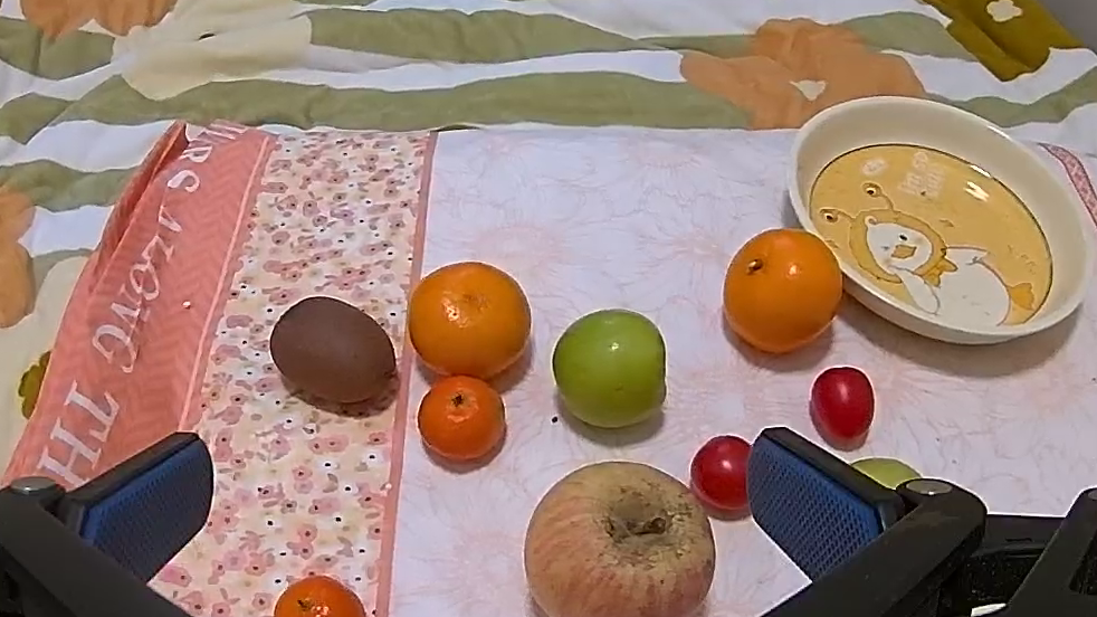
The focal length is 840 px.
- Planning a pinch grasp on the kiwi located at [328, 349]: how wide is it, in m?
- about 0.063 metres
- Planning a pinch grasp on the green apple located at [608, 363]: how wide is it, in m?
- about 0.049 metres
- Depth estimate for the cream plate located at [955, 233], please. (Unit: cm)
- about 44.7 centimetres
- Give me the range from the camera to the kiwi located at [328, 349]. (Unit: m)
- about 0.387 metres
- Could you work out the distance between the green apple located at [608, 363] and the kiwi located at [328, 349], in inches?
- about 5.1 inches
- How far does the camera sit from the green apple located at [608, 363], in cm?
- about 35.7 centimetres
